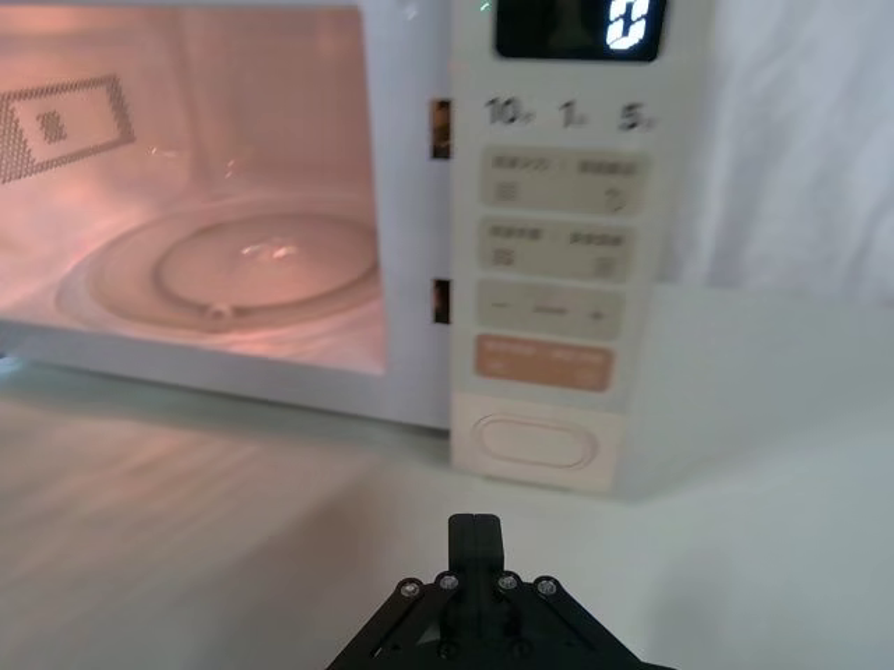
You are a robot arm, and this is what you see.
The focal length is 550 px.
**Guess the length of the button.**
About 5.9 cm

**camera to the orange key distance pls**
About 23.8 cm

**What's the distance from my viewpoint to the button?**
About 26.1 cm

